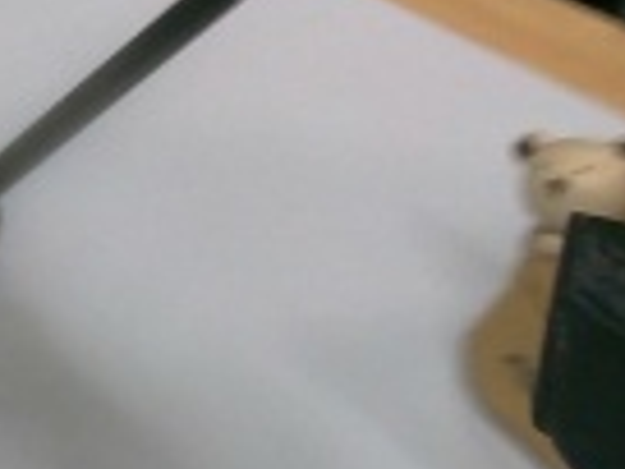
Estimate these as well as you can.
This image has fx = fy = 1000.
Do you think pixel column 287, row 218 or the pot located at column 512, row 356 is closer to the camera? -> pot located at column 512, row 356
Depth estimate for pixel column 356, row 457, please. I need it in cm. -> 31.9
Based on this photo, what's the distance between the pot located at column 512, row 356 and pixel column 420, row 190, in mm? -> 117
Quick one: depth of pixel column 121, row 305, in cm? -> 35.3
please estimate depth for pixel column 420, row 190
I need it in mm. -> 414
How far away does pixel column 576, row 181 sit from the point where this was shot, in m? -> 0.271
